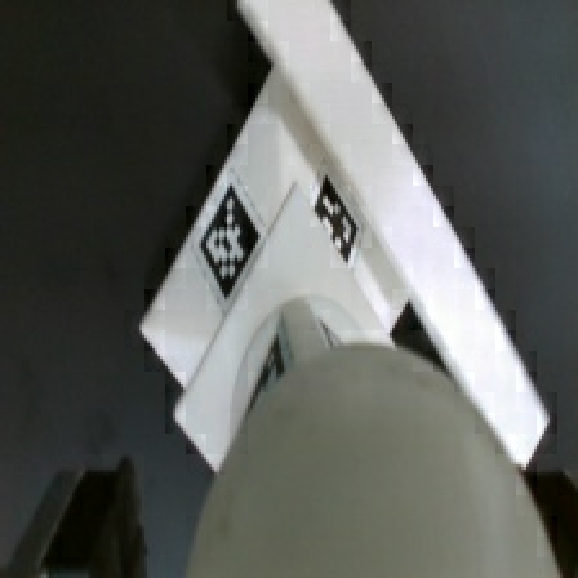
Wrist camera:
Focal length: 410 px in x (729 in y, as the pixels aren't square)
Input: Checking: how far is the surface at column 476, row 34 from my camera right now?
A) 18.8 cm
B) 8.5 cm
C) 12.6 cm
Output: A
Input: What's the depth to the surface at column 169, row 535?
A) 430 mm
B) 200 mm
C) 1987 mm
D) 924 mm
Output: B
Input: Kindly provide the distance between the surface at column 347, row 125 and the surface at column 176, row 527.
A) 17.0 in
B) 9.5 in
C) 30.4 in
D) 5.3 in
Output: D
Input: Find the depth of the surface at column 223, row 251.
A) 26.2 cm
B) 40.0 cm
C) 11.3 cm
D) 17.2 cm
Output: D
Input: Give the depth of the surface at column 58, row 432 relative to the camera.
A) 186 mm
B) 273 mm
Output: A
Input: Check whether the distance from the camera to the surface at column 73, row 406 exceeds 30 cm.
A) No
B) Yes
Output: A
